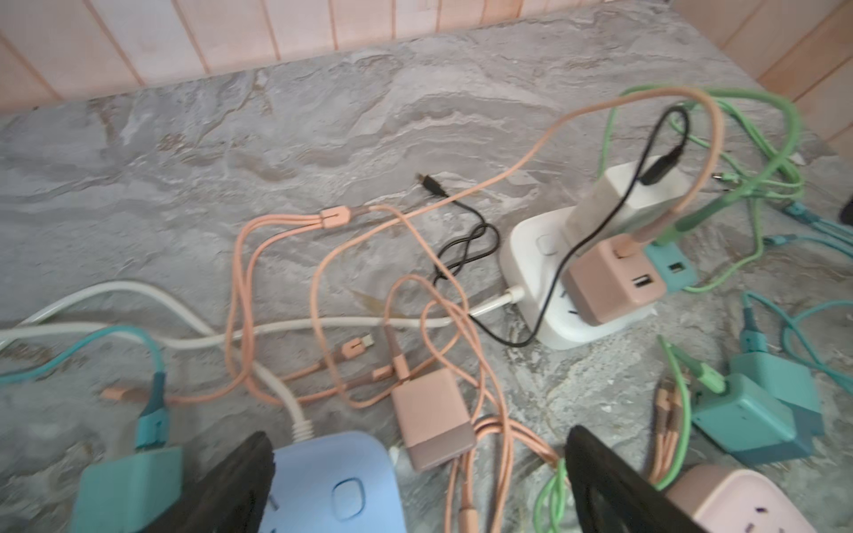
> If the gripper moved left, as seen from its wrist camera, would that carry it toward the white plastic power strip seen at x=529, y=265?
No.
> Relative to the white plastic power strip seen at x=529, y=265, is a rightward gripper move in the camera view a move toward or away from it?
Toward.
